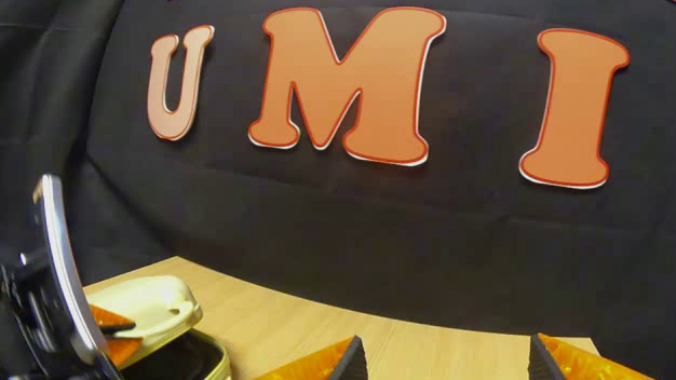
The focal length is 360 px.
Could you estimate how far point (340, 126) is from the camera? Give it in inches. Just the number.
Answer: 22.8
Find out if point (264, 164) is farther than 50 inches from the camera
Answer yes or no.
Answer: No
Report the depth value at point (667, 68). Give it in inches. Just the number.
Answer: 13.7
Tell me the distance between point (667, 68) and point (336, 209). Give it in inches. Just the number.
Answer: 24.7
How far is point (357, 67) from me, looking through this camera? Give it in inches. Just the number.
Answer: 21.6
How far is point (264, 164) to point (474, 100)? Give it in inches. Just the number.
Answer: 15.6
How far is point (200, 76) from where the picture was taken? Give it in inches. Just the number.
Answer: 27.7
